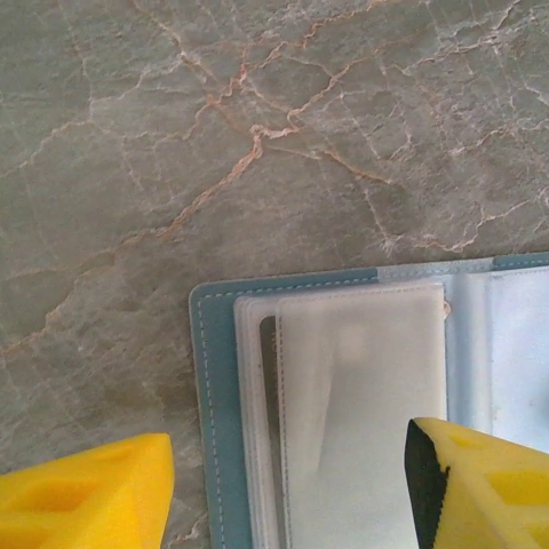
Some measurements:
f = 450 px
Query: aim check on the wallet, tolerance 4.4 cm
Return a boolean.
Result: false
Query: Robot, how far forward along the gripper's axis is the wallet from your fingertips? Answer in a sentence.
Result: In the pointing direction, the distance still to close between the jaws and the wallet is 5.7 cm.
